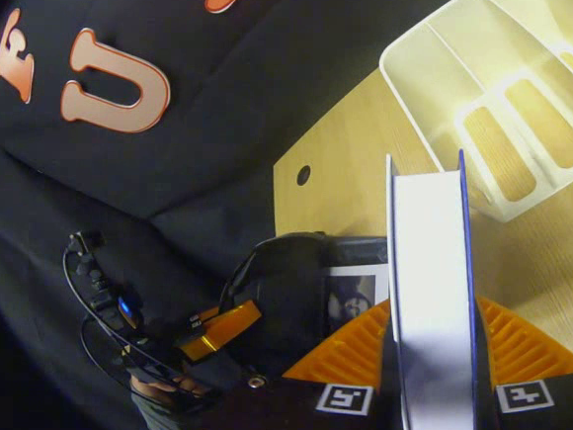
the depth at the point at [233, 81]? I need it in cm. 66.5
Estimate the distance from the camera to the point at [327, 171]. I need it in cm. 71.4
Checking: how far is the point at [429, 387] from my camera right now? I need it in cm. 10.4
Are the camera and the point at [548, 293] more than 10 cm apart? yep
